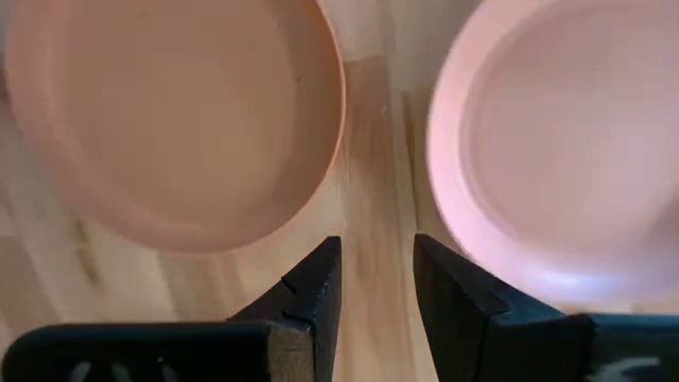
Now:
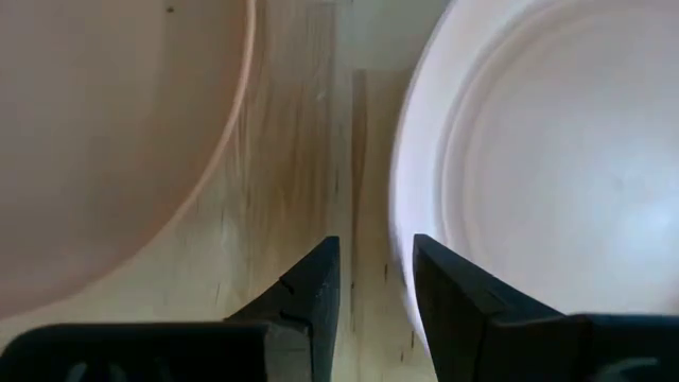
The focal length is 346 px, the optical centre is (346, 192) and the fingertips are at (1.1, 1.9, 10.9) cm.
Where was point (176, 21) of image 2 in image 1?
[302, 88]
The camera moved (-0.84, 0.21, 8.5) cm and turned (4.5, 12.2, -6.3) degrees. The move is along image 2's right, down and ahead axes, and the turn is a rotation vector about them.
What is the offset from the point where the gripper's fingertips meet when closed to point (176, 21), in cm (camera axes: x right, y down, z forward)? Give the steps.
In image 1: (302, 88)
Lens distortion: small
With the camera's turn undone = (302, 88) rotated by (-4.5, -12.2, 6.3) degrees = (237, 104)
Parallax in y = 104 − 21 = 83 px
Pixels from centre = 104 − 192 = -88 px
Depth = (focal length × move down − pixels from centre × move ahead) / parallax = (346 × 0.21 − (-88) × 8.5) / 83 = (72.66 − (-748)) / 83 = 820.66 / 83 = 9.9 cm
Right of the camera = (x − centre x) × depth / focal length = (176 − 346) × 9.9 / 346 = -4.9 cm
Down from the camera = (y − centre y) × depth / focal length = (21 − 192) × 9.9 / 346 = -4.9 cm
From the fingertips = (right, down, depth) − fingertips = (-4.9, -4.9, 9.9) − (1.1, 1.9, 10.9) = (-6.0, -6.8, -1.0) cm
Is that point where the fingertips would close? no
